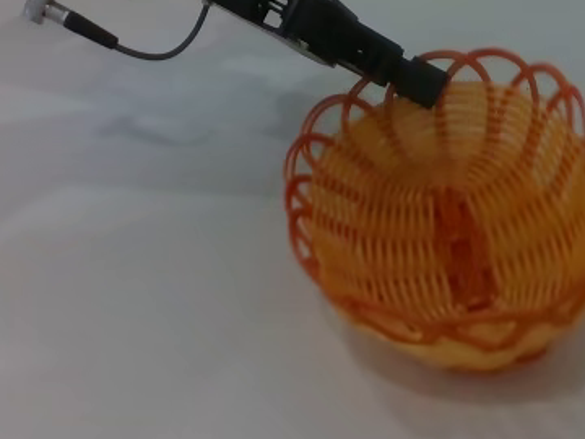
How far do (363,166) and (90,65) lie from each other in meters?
0.236

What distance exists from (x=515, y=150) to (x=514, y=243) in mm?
52

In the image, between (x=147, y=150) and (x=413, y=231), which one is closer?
(x=413, y=231)

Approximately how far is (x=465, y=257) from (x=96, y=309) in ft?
0.485

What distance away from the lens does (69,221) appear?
1.494 feet

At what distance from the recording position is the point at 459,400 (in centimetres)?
33.8

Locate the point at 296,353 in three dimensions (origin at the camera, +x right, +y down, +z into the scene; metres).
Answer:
(0.002, 0.049, 0.367)

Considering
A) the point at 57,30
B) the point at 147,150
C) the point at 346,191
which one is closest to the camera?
the point at 346,191

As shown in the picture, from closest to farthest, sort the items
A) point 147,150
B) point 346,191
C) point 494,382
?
point 494,382
point 346,191
point 147,150

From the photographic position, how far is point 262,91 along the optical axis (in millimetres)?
543

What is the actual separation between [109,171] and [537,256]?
0.216 meters

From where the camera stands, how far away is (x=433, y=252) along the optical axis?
1.289 ft

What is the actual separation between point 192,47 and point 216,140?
117 millimetres

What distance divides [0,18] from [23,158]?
0.194m

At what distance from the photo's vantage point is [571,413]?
32.8 cm

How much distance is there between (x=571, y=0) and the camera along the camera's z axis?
0.603 metres

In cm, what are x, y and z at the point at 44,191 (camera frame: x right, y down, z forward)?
(-11.7, -1.4, 48.0)

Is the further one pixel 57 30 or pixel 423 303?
pixel 57 30

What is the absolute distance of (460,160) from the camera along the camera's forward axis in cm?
42.9

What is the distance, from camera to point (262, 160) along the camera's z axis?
1.582 ft

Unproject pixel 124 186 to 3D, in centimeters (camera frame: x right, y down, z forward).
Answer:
(-7.9, -1.6, 47.6)

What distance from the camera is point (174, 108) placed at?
537mm
